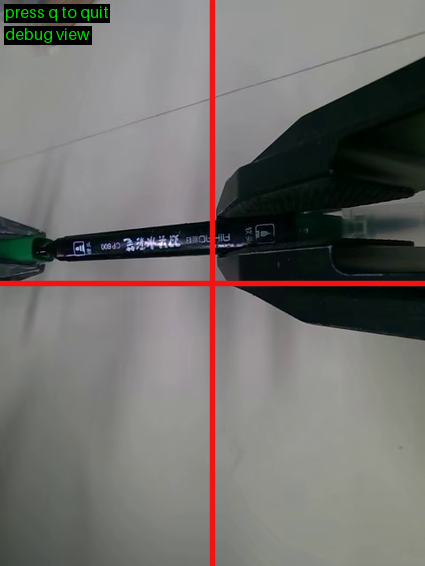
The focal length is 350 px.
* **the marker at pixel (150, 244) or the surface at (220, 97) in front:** The marker at pixel (150, 244).
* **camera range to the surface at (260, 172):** 7.0 cm.
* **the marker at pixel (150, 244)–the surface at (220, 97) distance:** 25.0 cm.
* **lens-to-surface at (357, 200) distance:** 7.2 cm.
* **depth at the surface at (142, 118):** 33.6 cm.
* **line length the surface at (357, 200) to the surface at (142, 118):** 31.7 cm.
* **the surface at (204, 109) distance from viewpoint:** 30.4 cm.
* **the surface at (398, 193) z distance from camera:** 6.8 cm.
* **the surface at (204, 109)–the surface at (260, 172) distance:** 27.1 cm.
